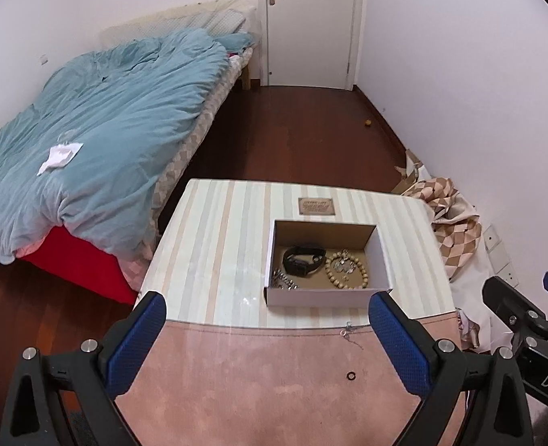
The spot at (82, 87) is at a depth of 1068 millimetres.
The spot at (252, 135) is at a depth of 1541 millimetres.
The spot at (84, 81) is at a depth of 1106 millimetres.
The spot at (416, 166) is at a depth of 968 millimetres.
The spot at (67, 313) is at a depth of 720 millimetres.
The spot at (59, 215) is at a depth of 346 millimetres.
From where the picture was taken, the spot at (275, 380) is about 297 millimetres away.
The vector from the spot at (252, 135) to the spot at (82, 87) has a length of 1233 millimetres.
